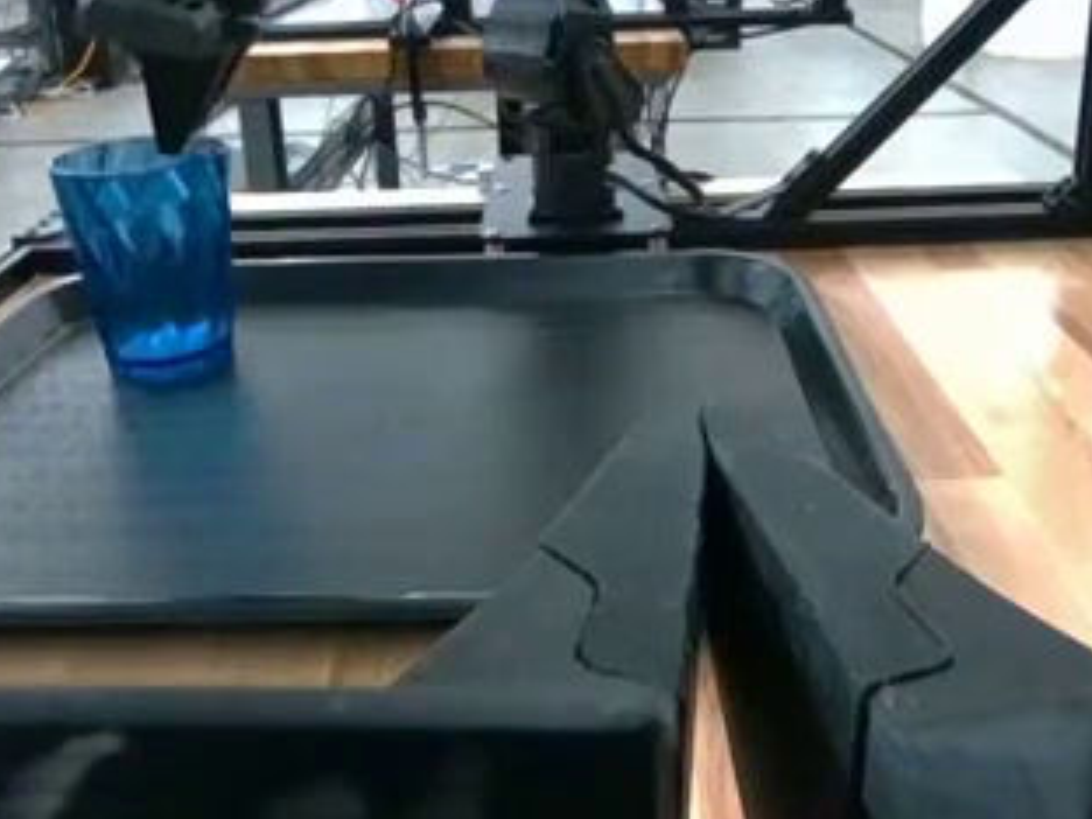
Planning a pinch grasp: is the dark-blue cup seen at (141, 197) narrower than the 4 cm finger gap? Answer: No
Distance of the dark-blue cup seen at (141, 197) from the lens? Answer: 56.4 cm
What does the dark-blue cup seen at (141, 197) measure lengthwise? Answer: 12.8 cm
